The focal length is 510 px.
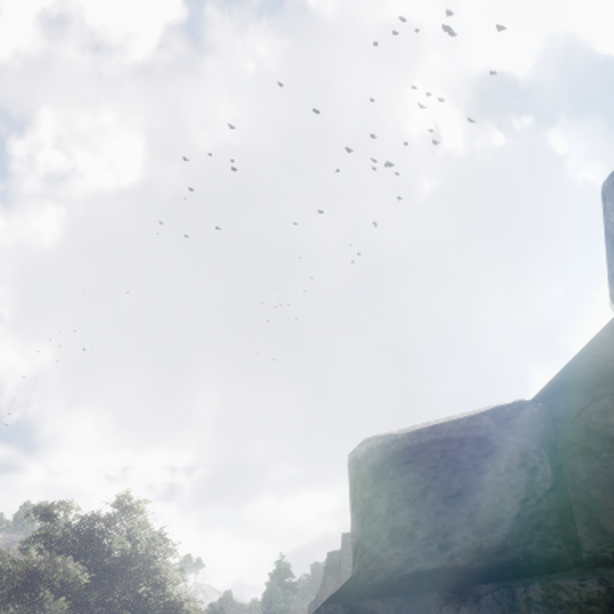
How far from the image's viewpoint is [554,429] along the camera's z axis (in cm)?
145

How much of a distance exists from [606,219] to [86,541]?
3044 cm

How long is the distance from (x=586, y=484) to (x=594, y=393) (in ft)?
0.89

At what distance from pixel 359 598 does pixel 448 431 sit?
539mm

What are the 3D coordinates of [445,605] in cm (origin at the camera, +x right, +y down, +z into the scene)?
(38, 80, 136)

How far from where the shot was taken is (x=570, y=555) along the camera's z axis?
125 cm

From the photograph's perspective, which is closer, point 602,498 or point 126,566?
point 602,498

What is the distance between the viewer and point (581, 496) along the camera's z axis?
132cm

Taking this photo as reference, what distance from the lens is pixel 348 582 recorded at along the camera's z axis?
154 centimetres

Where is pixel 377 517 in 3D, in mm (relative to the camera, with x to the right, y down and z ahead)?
(222, 638, 1565)

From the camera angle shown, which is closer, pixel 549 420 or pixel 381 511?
pixel 549 420

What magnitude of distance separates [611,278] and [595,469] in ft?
3.75

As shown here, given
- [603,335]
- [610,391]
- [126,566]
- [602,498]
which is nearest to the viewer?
[602,498]

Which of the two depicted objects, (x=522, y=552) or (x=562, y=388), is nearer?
(x=522, y=552)

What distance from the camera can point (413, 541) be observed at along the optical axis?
147cm

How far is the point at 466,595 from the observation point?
135 centimetres

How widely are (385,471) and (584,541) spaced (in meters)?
0.60

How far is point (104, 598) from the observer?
2607 centimetres

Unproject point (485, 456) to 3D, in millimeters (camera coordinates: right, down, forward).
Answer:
(536, 445, 1479)

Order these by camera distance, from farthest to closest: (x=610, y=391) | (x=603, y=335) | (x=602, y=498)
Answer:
(x=603, y=335), (x=610, y=391), (x=602, y=498)

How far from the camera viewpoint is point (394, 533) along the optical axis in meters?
1.51

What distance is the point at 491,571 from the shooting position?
1.33 meters

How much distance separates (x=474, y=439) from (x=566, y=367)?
37 cm
